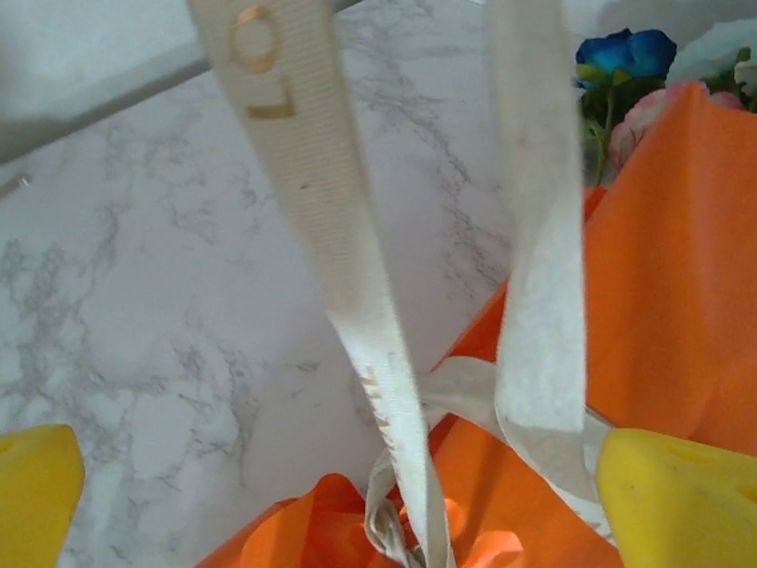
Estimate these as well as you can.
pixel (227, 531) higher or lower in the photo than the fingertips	lower
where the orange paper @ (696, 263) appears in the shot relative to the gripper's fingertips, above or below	above
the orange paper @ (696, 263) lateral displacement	13.1 centimetres right
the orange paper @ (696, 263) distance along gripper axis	10.4 centimetres
